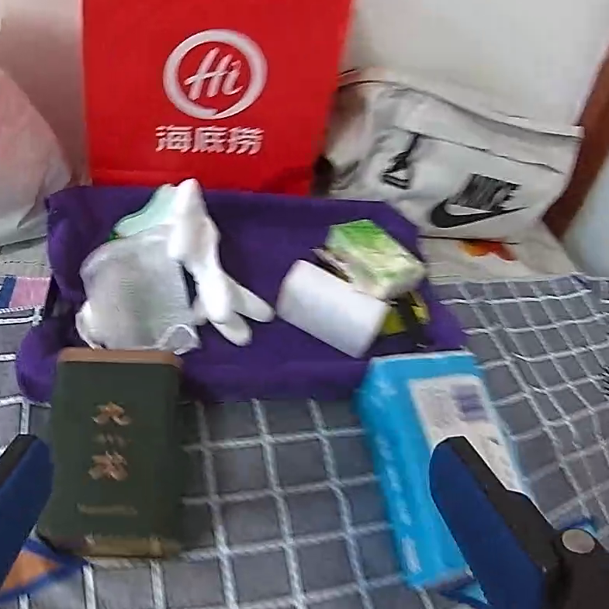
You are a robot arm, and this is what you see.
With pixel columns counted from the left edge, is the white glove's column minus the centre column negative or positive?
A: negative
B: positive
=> A
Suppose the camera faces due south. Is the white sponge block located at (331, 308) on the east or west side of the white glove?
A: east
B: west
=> B
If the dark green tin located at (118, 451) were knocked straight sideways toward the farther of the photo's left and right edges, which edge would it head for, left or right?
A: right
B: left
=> A
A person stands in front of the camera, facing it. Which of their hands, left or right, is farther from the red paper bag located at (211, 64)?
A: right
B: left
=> B
